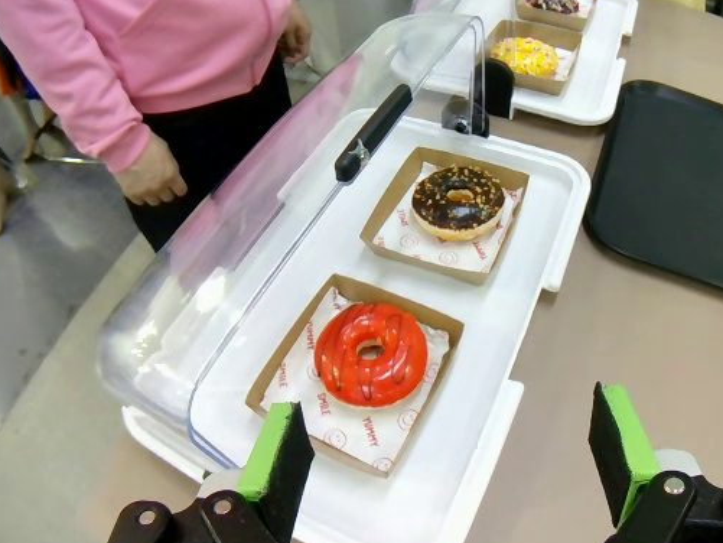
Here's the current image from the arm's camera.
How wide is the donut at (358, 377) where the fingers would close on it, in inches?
3.5 in
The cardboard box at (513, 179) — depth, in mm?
556 mm
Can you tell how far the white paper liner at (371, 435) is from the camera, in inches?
15.9 in
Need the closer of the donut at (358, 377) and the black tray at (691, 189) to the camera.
the donut
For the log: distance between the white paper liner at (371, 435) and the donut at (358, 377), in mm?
51 mm
